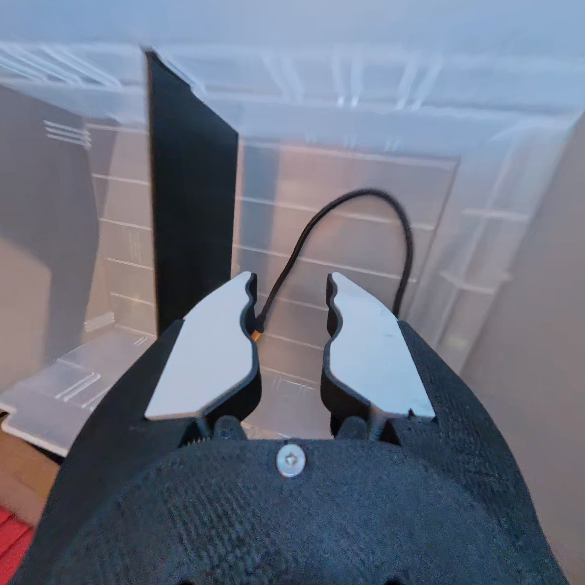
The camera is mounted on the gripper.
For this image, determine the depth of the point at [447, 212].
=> Approximately 0.143 metres.
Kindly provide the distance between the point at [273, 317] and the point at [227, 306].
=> Approximately 0.101 metres.
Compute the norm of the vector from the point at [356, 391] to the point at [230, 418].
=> Approximately 0.034 metres.
